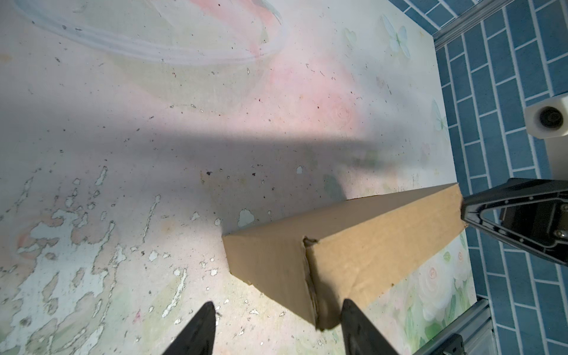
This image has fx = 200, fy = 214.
the paper box @ (353, 243) distance (gripper tips): 2.0 inches
